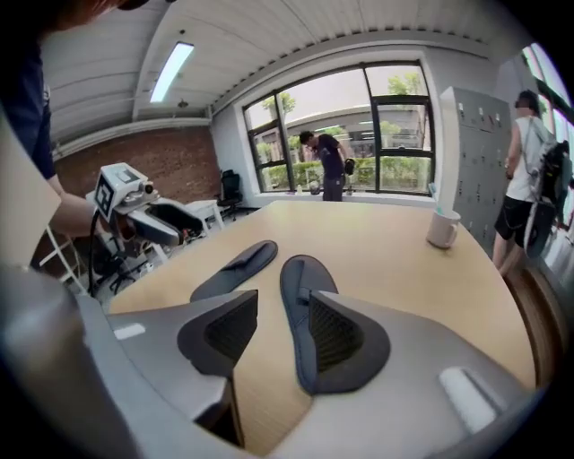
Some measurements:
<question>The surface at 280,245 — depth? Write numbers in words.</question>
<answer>forty-one centimetres</answer>
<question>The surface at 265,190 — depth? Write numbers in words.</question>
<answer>three hundred twenty-two centimetres</answer>
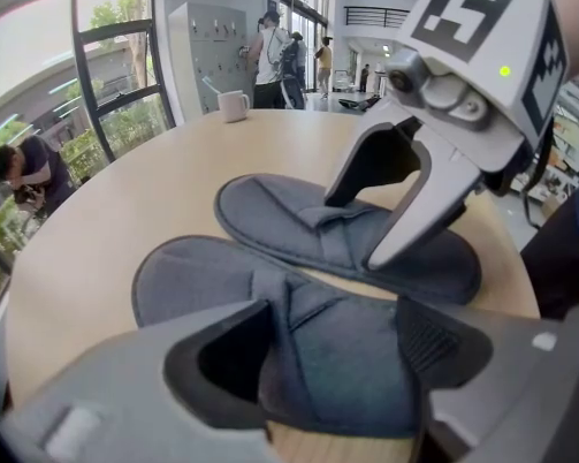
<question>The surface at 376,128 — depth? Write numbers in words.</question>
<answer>ten centimetres</answer>
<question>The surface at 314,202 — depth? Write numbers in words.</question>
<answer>sixteen centimetres</answer>
